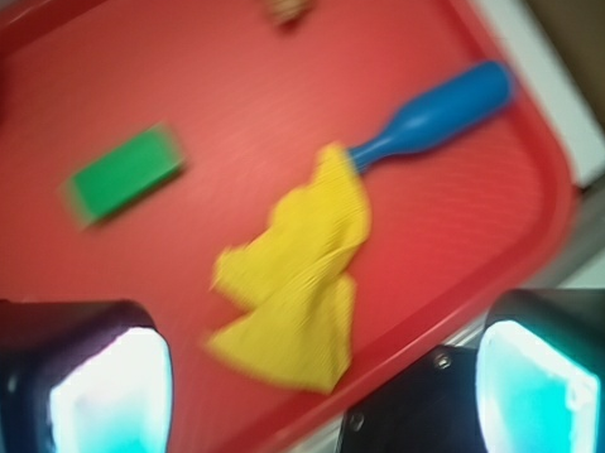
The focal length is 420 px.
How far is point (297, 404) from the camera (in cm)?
24.2
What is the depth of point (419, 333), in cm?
24.5
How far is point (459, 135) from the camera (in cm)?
27.2
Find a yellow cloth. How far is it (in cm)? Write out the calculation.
Location: (287, 276)
Opposite edges: (273, 382), (300, 187)
Span in pixels = √((300 − 273)² + (382 − 187)²) = 197 px
Real span ≈ 11.5 cm
Depth = focal length × real span / span in pixels = 420 × 11.5 / 197 = 24.5 cm
